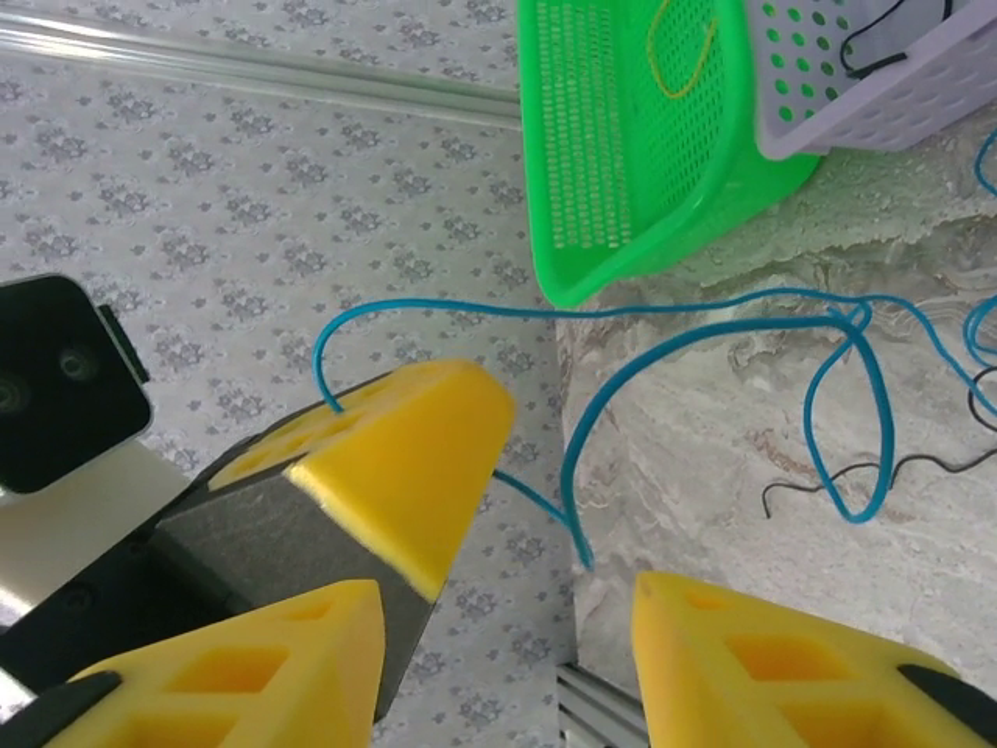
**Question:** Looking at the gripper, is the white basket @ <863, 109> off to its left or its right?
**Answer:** Right!

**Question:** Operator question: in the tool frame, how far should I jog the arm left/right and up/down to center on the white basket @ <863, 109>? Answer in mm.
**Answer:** Go 147 millimetres right and 65 millimetres up.

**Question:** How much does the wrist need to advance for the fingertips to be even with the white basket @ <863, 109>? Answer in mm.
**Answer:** Around 197 millimetres forward.

